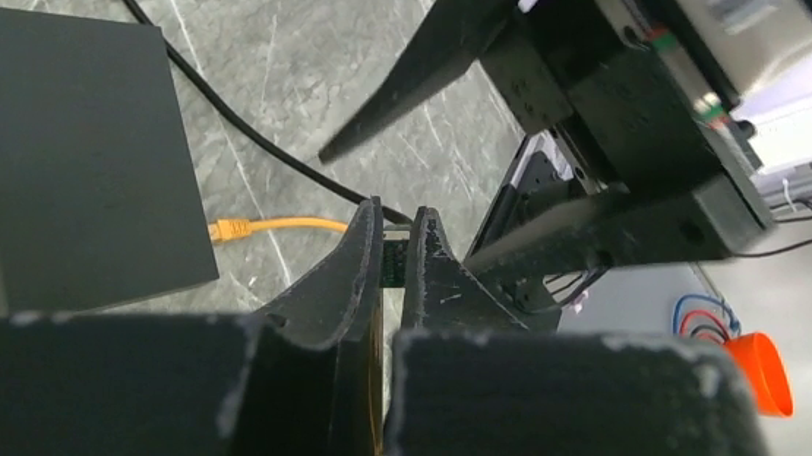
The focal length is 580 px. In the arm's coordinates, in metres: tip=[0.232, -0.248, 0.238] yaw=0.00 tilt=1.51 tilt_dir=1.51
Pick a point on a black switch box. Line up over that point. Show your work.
Black switch box: at (89, 208)
Going straight down, the gripper lands at: (104, 364)
Gap right in the image ≈ -0.037 m
Gap up in the image ≈ 0.064 m
Image right, in the arm's axes = (cos(yaw), sin(yaw)) = (cos(0.00), sin(0.00)) = (1.000, 0.000)
Image up, in the arm's axes = (-sin(yaw), cos(yaw)) = (0.000, 1.000)
Move = gap right * image right + gap up * image up = -0.037 * (1.000, 0.000) + 0.064 * (0.000, 1.000) = (-0.037, 0.064) m
New position = tip + move = (0.232, -0.248) + (-0.037, 0.064) = (0.195, -0.184) m
Length of the move = sqrt((-0.037)^2 + 0.064^2) = 0.074 m
Lined up before the move (within 0.02 m)? 0.074 >= 0.02, so no
